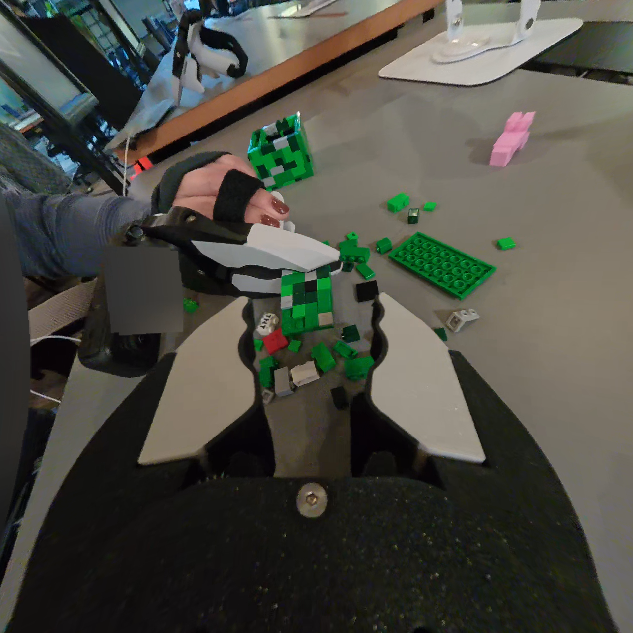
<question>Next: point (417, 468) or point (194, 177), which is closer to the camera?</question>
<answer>Looking at point (417, 468) and point (194, 177), what sits nearer the lens is point (417, 468).</answer>
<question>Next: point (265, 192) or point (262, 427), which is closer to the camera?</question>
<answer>Looking at point (265, 192) and point (262, 427), what sits nearer the lens is point (262, 427).</answer>
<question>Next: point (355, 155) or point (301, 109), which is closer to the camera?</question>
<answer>Looking at point (355, 155) and point (301, 109), what sits nearer the lens is point (355, 155).</answer>
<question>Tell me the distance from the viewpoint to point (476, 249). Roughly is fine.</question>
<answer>Point (476, 249) sits 19cm from the camera.</answer>
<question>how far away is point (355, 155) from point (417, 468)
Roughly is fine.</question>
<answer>Measured point to point, point (417, 468) and point (355, 155) are 35cm apart.</answer>
